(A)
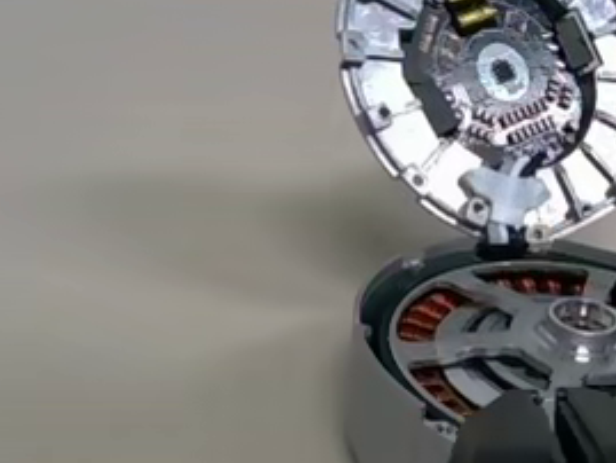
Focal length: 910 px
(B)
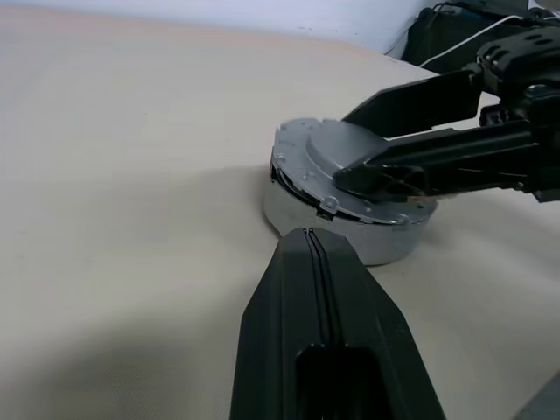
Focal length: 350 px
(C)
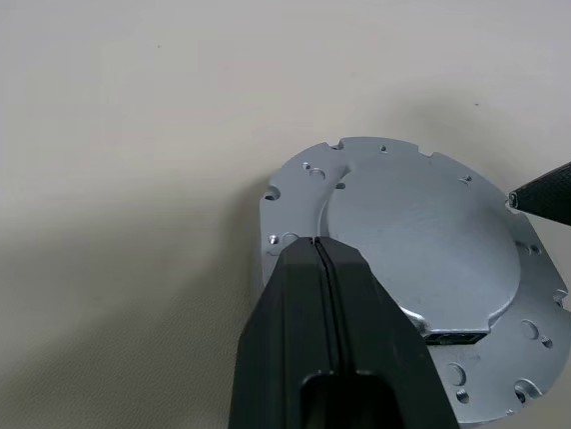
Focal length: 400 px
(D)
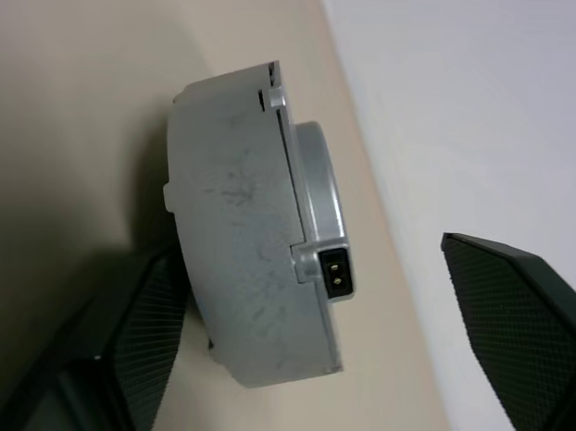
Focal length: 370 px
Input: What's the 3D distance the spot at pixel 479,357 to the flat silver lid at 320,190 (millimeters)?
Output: roughly 56 mm
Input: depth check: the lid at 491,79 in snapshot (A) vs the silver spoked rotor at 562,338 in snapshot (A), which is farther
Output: the lid
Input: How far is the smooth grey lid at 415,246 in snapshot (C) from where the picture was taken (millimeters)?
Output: roughly 107 mm
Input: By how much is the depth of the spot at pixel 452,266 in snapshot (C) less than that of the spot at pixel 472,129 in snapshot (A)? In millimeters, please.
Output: 117 mm
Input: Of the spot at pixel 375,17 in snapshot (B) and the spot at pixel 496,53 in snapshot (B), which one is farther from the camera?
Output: the spot at pixel 375,17 in snapshot (B)
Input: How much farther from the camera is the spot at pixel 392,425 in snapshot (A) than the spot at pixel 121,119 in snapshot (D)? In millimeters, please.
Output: 59 mm
